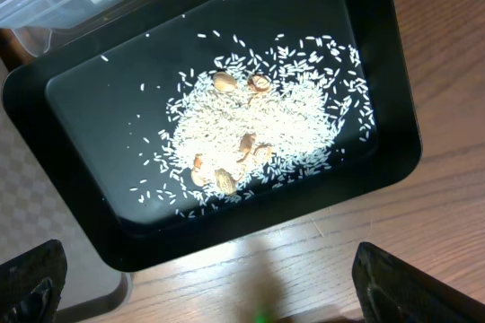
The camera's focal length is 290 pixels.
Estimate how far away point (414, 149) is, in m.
0.21
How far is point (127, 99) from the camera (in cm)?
24.3
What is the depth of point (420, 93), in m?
0.24
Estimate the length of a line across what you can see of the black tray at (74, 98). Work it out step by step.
Physical size ≈ 27.0 cm
Edges: (45, 170), (400, 49)
Apparent size = √((400 - 45)² + (170 - 49)²) = 375 px
